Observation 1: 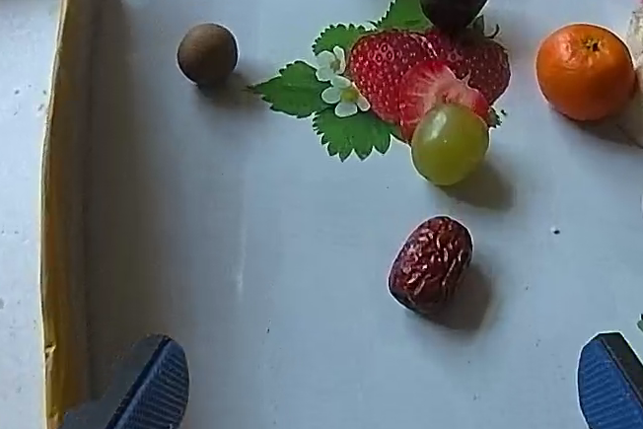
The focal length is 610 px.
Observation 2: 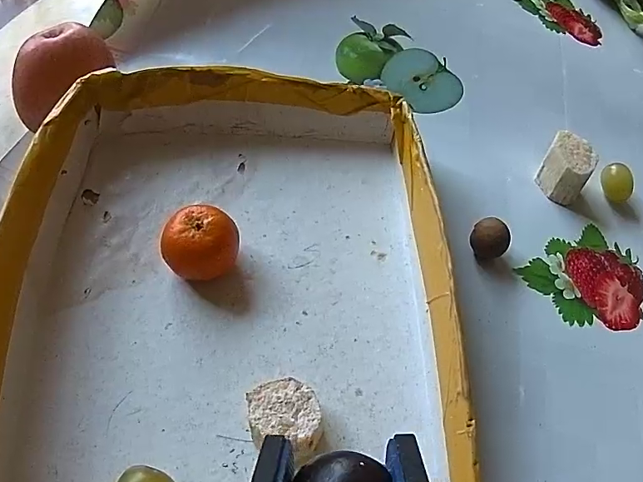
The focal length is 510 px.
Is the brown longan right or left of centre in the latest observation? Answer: right
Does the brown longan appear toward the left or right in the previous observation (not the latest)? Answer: left
